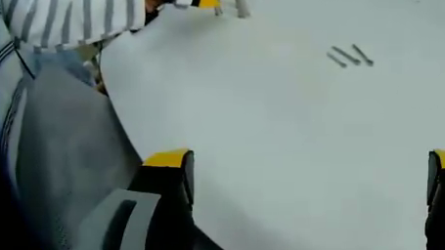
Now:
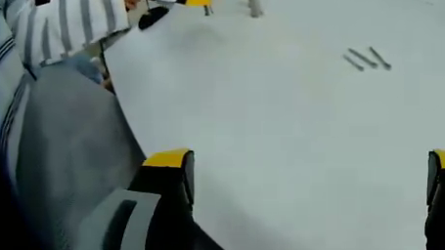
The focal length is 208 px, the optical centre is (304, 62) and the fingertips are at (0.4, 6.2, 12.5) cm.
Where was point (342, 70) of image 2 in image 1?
[331, 69]
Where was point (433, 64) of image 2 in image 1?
[419, 61]
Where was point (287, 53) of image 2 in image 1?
[274, 52]
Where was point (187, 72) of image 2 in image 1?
[178, 73]
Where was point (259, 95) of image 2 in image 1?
[248, 93]
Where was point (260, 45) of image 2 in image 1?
[248, 45]
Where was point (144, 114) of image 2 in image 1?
[138, 115]
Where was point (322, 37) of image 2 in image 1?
[308, 36]
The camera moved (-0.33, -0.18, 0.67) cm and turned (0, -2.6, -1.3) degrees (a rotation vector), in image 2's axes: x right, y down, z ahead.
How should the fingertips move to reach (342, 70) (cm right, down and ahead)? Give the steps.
In image 1: (331, 69)
Lens distortion: small
With the camera's turn undone = (331, 69) rotated by (0, 2.6, 1.3) degrees = (340, 70)
Disparity in x = 340 - 342 = -2 px, too small to triangulate
Depth ~ 27.2 cm
Right of the camera = (x - centre x) * depth / focal length = (342 - 304) * 27.2 / 208 = 5.0 cm
Down from the camera = (y - centre y) * depth / focal length = (70 - 62) * 27.2 / 208 = 1.0 cm
Offset = (right, down, depth) - fingertips = (5.0, 1.0, 27.2) - (0.4, 6.2, 12.5) = (4.6, -5.2, 14.7) cm
Between the fingers? no
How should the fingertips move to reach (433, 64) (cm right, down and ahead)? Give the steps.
In image 1: (419, 61)
Lens distortion: too large to triangulate
Depth ~ 26.4 cm
Right of the camera ~ 19.0 cm
Down from the camera ~ 0.4 cm
Offset = (right, down, depth) - fingertips = (19.0, 0.4, 26.4) - (0.4, 6.2, 12.5) = (18.6, -5.8, 13.9) cm
Between the fingers? no
